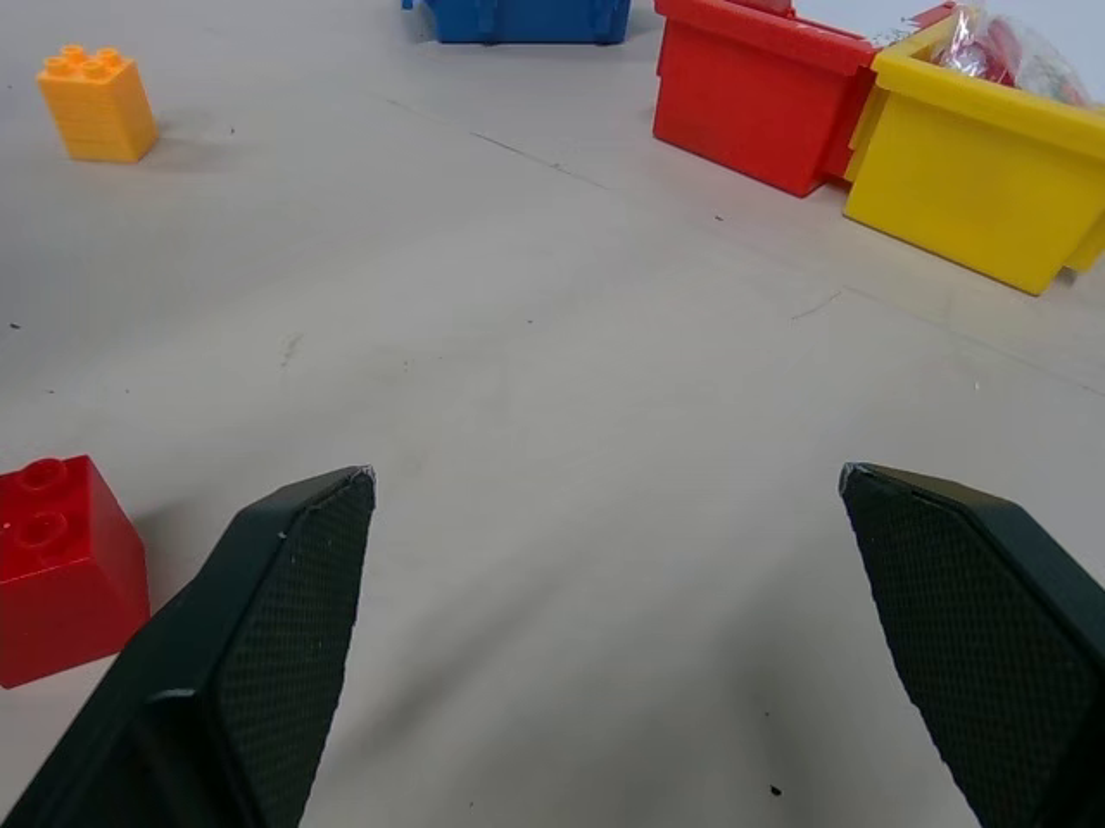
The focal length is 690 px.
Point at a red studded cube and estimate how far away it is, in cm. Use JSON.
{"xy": [75, 599], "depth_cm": 14.1}
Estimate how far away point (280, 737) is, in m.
0.067
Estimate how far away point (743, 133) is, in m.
0.392
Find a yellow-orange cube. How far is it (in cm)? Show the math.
Location: (94, 94)
Edges: (56, 118), (142, 89)
Size in the image = √((142 − 56)² + (118 − 89)²) = 91 px
Real size ≈ 4.0 cm
Depth = focal length × real size ÷ size in the image = 690 × 4.0 ÷ 91 = 30.3 cm
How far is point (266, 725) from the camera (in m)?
0.064
